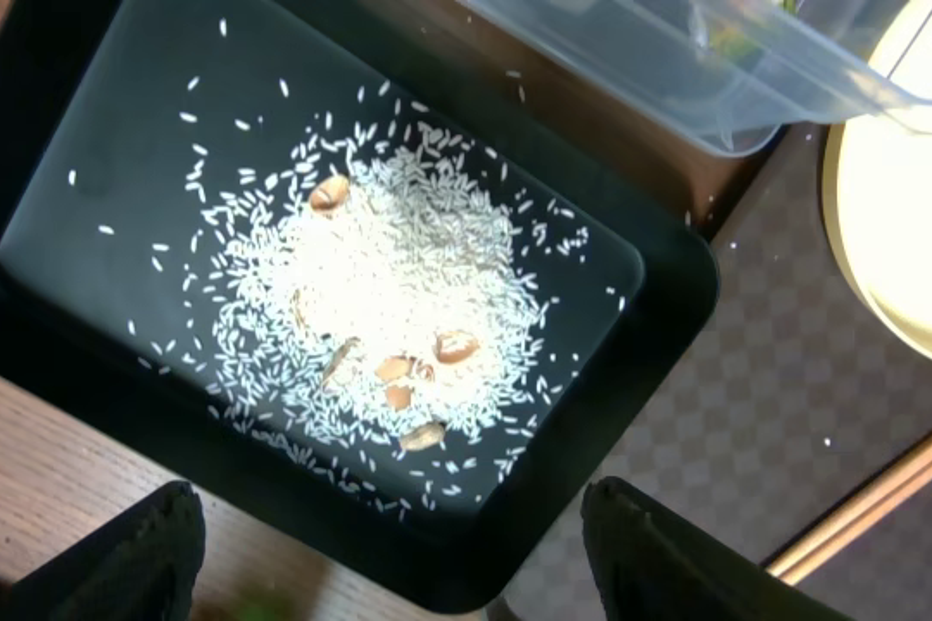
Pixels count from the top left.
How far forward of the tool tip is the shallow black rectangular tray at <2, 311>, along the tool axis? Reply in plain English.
Counting only the direction the gripper points, the shallow black rectangular tray at <2, 311> is ahead of the jaw tips by 0.145m.
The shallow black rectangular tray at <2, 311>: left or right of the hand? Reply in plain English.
Relative to the gripper, the shallow black rectangular tray at <2, 311> is on the left.
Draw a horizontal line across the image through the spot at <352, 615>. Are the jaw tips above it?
Yes.
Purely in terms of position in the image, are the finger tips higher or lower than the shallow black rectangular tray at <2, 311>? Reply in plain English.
The finger tips are lower in the image.
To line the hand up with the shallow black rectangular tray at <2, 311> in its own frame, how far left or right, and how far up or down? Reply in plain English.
To line the gripper up with the shallow black rectangular tray at <2, 311> in its own frame, it should move 0.167m left and 0.034m down.
